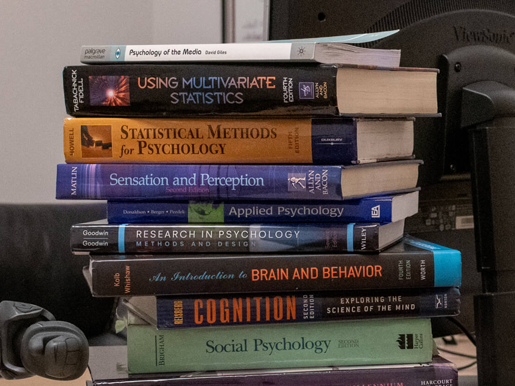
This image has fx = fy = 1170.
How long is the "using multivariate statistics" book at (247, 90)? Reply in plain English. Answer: Roughly 0.284 m at its longest.
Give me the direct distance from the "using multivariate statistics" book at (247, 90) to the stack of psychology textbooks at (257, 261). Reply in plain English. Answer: That's roughly 0.130 m.
